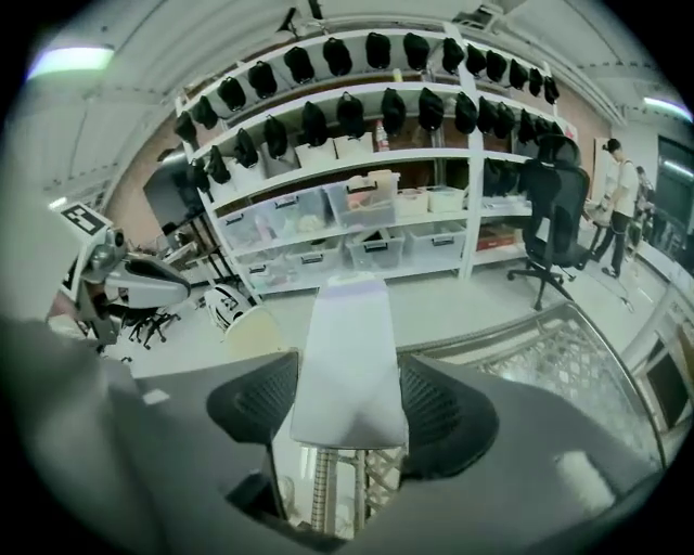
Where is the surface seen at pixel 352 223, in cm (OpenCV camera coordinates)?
(1.7, -32.1, 97.4)

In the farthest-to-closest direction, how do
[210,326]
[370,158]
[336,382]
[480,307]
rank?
1. [210,326]
2. [480,307]
3. [370,158]
4. [336,382]

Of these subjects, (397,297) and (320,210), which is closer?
(320,210)

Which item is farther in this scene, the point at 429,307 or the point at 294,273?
the point at 294,273

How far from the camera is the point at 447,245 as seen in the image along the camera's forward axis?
3.546 feet

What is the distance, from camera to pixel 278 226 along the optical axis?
3.622 feet

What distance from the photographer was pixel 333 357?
107 millimetres

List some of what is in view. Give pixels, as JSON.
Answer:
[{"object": "white carton", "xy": [349, 348]}]

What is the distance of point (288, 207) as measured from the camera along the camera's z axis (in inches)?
39.99

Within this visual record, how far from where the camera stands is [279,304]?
5.016 ft

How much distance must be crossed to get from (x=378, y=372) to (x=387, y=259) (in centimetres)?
117.6

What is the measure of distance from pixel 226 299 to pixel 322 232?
946mm

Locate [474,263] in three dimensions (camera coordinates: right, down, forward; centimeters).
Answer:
(105.8, -10.4, 119.9)

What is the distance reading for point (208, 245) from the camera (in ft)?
5.514

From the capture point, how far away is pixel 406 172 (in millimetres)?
1368

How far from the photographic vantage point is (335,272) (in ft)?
4.259

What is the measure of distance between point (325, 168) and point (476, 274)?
150.7cm

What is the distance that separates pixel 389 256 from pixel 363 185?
564 mm
